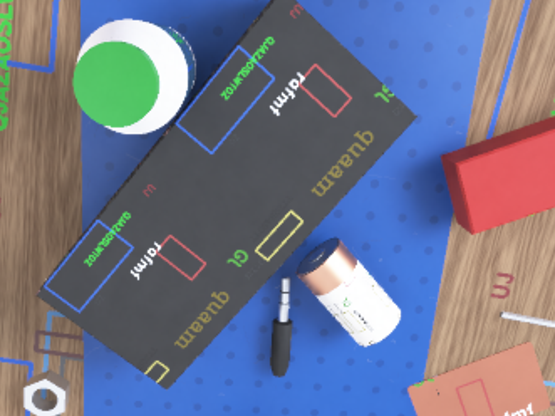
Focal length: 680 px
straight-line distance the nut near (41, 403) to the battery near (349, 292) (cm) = 21.4
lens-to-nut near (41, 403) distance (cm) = 42.9
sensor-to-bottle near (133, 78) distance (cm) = 25.0
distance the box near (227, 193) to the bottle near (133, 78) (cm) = 11.1
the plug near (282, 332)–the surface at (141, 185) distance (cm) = 13.7
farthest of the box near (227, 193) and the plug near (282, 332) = plug
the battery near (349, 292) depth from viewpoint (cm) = 39.6
